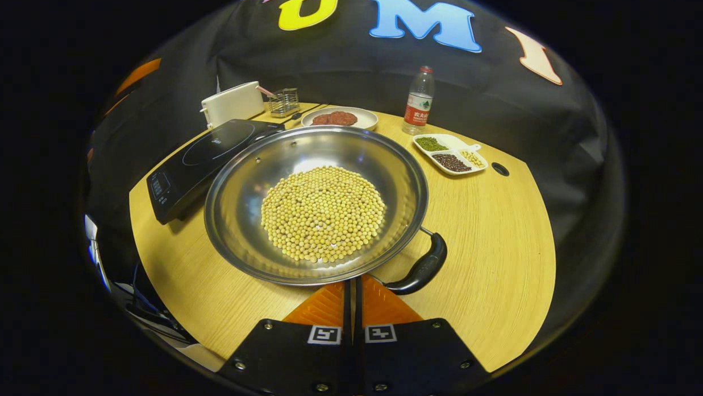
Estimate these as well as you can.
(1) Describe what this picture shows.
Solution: A gripper is in front of a metal pan of pale yellow beans on a wooden table, with a black cooktop, a white toaster, a bottle and plates of food around it.
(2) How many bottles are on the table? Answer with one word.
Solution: One
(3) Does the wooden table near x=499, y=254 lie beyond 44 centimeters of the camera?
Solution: No.
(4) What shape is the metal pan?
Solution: Round and bowl-like
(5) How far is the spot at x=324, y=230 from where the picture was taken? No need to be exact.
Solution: 22 centimeters.
